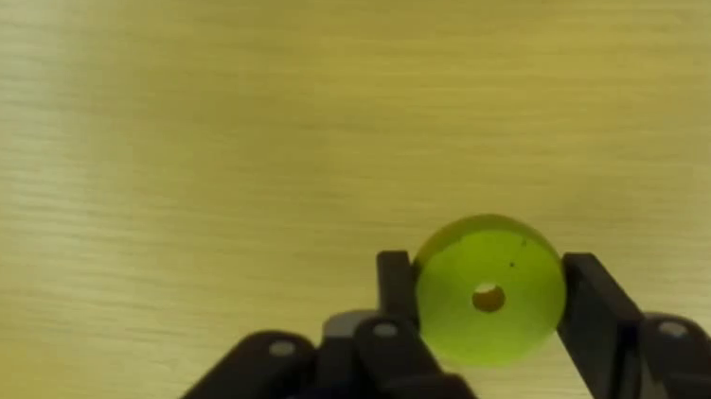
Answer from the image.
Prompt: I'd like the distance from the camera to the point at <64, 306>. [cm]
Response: Around 31.3 centimetres

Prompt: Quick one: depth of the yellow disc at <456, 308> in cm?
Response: Around 15.5 centimetres

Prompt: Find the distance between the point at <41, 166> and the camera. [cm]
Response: Around 28.9 centimetres

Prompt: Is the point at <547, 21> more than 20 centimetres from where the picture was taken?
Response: Yep

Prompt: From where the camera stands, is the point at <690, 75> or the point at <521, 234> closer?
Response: The point at <521, 234>

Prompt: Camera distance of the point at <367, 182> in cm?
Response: Around 28.1 centimetres

